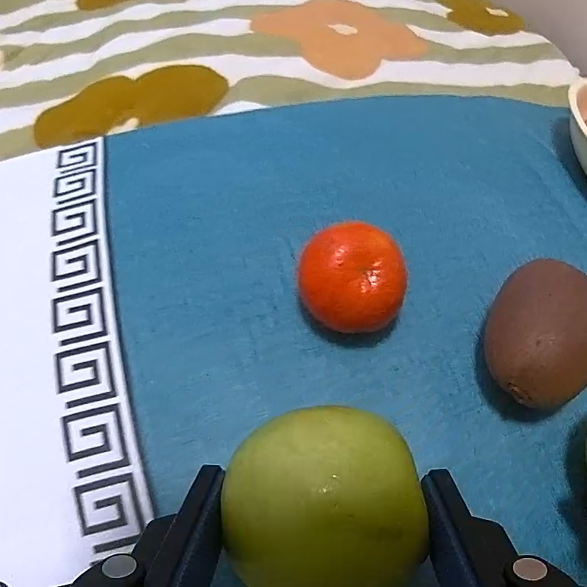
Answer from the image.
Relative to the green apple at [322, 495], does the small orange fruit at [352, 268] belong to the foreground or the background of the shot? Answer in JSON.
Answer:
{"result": "the background"}
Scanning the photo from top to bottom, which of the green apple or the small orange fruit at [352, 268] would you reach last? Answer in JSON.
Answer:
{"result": "the green apple"}
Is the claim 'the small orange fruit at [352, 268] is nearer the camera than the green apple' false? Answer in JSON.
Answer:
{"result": "yes"}
